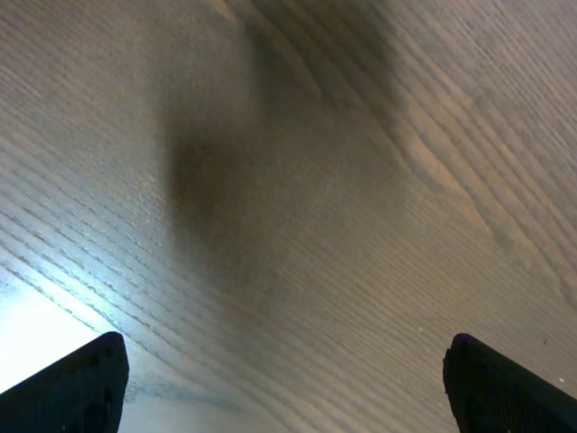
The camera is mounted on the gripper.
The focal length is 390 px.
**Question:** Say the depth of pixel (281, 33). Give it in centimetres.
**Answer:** 22.7cm

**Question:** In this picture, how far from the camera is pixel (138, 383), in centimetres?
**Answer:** 21.3cm

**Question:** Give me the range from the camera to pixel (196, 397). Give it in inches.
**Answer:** 8.8in

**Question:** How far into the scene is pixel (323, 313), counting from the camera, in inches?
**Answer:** 9.6in

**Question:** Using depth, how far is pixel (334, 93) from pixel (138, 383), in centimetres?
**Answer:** 20.2cm

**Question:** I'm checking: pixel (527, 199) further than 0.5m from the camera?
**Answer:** no

